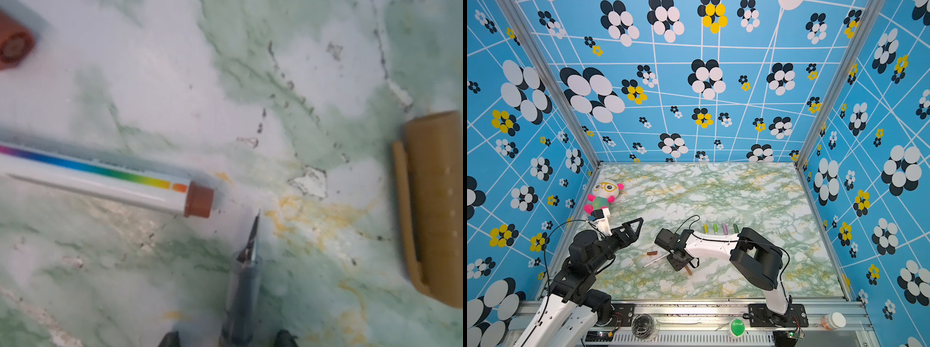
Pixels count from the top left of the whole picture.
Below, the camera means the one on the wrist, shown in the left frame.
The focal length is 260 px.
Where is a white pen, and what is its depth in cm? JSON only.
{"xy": [33, 163], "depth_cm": 7.4}
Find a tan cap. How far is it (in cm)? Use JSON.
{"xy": [435, 208], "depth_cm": 7.6}
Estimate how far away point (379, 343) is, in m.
0.098
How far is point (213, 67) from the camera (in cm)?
7.7
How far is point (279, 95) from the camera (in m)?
0.079
